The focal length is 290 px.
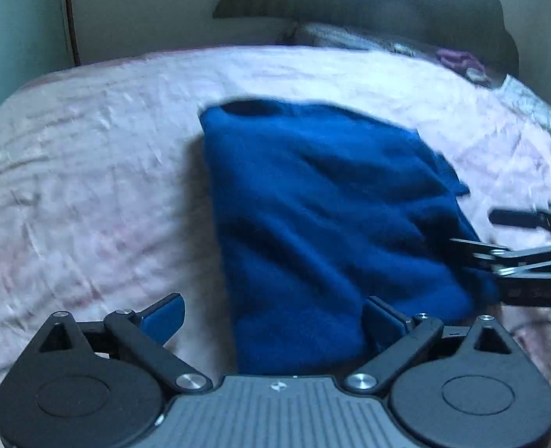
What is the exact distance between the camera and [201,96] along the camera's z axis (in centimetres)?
36.8

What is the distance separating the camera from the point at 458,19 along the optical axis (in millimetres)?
1156

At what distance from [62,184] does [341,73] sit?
487mm

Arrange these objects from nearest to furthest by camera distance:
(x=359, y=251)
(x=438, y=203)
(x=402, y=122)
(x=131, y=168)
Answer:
1. (x=359, y=251)
2. (x=438, y=203)
3. (x=131, y=168)
4. (x=402, y=122)

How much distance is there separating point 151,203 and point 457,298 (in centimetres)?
23.8

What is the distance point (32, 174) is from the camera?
0.778ft

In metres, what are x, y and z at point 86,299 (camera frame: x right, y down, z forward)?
(-0.125, 0.049, 0.158)

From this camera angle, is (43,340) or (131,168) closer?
(43,340)

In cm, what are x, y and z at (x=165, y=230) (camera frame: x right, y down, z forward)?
(-8.0, 0.5, 20.3)

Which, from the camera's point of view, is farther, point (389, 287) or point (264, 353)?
point (389, 287)

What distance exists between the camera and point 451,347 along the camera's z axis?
0.081 meters

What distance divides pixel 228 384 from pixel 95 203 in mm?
219

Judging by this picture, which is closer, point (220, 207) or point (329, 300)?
point (329, 300)

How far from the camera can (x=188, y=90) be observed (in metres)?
0.383

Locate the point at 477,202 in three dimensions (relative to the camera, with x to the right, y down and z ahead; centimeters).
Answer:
(21.9, -2.4, 25.9)

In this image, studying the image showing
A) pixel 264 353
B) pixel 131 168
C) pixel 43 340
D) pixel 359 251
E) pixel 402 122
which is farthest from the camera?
pixel 402 122

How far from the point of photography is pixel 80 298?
0.158 meters

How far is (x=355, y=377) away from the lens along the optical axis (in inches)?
2.50

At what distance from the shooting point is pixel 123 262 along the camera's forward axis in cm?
18.1

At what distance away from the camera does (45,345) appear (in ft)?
0.211

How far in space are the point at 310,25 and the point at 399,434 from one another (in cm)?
136.2

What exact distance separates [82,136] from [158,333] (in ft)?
1.003

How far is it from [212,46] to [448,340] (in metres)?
1.502
